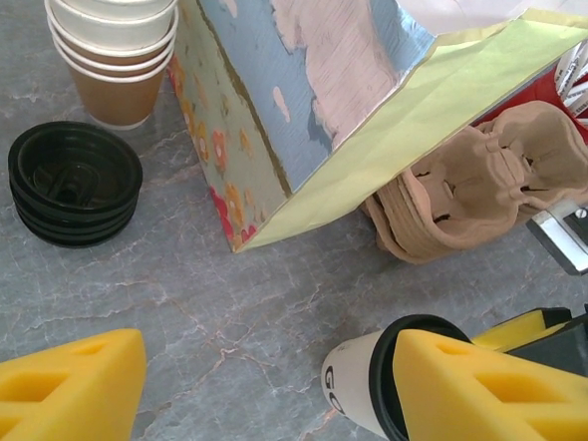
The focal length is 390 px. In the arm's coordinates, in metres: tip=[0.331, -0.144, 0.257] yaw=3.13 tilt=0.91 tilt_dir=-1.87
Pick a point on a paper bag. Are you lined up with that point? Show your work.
Paper bag: pixel (350, 82)
Spot straight below the gripper: (167, 363)
Gap right in the image ≈ 0.042 m
Gap up in the image ≈ 0.103 m
Image right, in the arm's axes = (cos(yaw), sin(yaw)) = (cos(3.13), sin(3.13)) = (-1.000, 0.012)
Image up, in the arm's axes = (-sin(yaw), cos(yaw)) = (-0.012, -1.000)
Move = gap right * image right + gap up * image up = 0.042 * (-1.000, 0.012) + 0.103 * (-0.012, -1.000) = (-0.043, -0.102) m
Target = tip + move = (0.331, -0.144) + (-0.043, -0.102) = (0.288, -0.246) m
Length of the move = sqrt((-0.043)^2 + (-0.102)^2) = 0.111 m
Lined up (within 0.02 m)? 0.111 >= 0.02, so no
